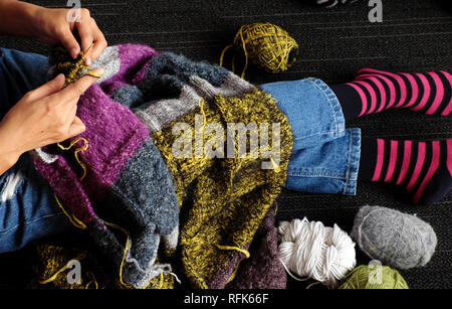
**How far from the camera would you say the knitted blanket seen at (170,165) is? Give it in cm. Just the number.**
83.8

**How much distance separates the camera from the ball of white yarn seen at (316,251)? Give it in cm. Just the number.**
96.4

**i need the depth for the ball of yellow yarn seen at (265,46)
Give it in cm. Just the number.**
107.4

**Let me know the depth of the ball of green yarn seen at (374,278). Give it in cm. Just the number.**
93.6

